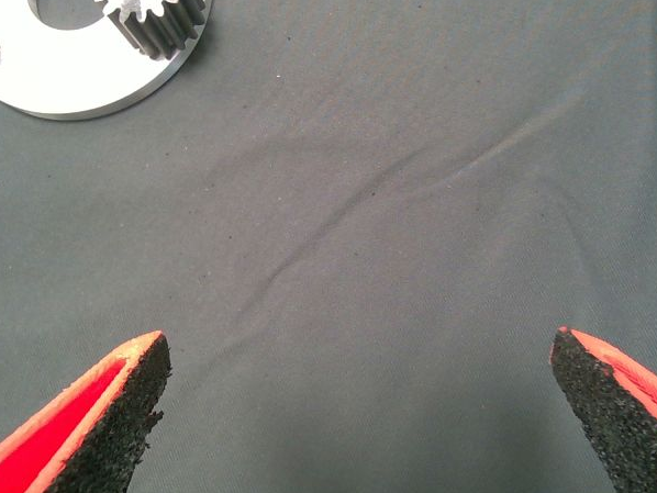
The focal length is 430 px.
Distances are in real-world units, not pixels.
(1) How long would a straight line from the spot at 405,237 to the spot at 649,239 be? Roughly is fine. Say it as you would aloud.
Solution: One hundred four millimetres.
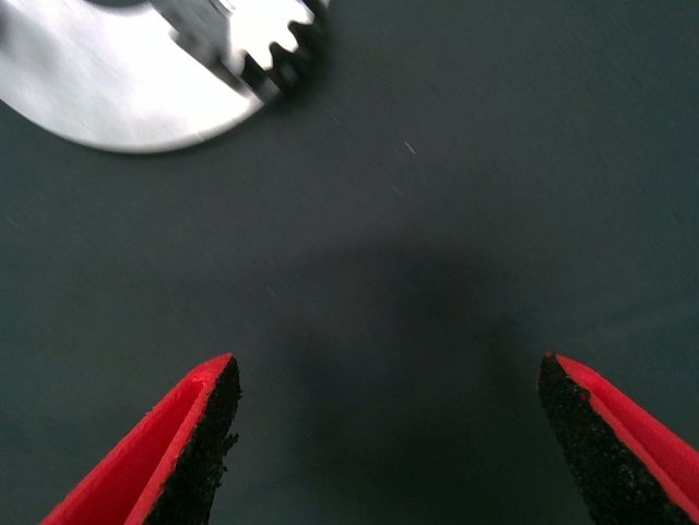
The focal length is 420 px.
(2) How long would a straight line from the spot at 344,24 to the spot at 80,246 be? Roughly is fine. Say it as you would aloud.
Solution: One hundred nineteen millimetres.
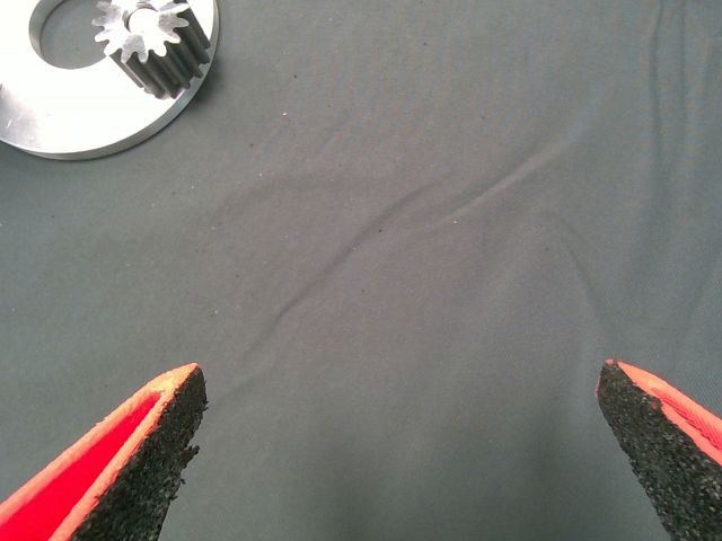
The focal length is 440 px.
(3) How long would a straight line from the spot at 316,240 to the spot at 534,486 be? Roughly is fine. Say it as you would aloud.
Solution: One hundred thirty-eight millimetres.
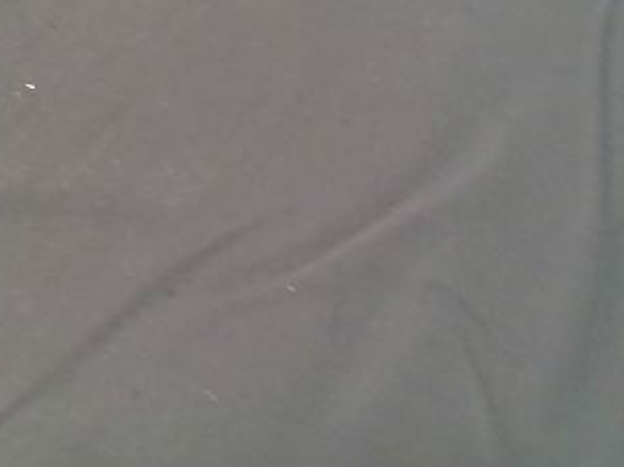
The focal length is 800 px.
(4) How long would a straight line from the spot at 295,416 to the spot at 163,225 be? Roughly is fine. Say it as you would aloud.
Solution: Sixty-three millimetres.
